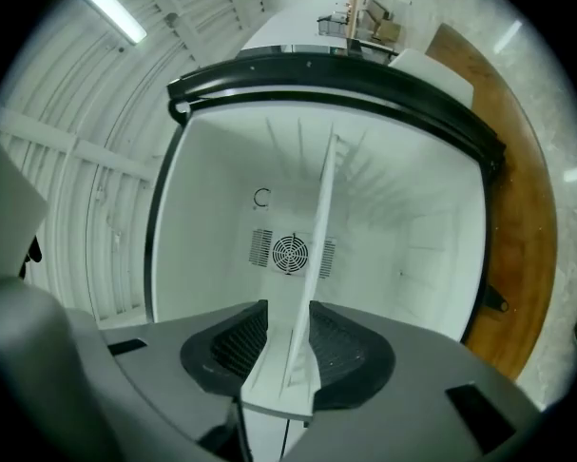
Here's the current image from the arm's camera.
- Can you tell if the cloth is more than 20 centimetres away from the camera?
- not in this picture
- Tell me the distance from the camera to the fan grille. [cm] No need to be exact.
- about 31 centimetres
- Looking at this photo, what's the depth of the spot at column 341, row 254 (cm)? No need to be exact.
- about 31 centimetres
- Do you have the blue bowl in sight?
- no
